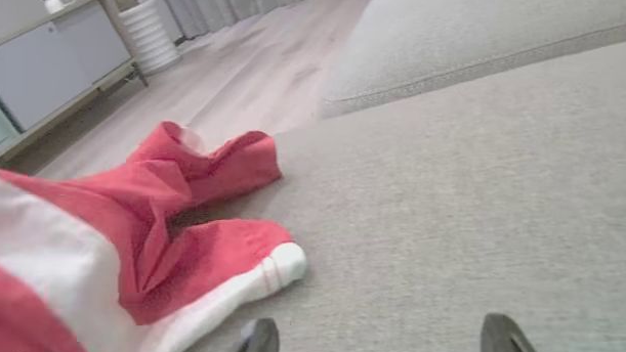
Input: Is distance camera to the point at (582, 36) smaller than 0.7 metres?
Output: Yes.
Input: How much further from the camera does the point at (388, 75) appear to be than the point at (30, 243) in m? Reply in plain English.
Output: by 0.360 metres
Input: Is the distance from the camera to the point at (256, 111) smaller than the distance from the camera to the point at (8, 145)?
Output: Yes.
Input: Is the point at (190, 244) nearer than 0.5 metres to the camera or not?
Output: Yes.
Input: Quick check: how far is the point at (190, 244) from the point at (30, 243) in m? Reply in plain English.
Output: 0.062 metres
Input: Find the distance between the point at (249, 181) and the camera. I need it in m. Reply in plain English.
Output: About 0.299 metres from the camera.
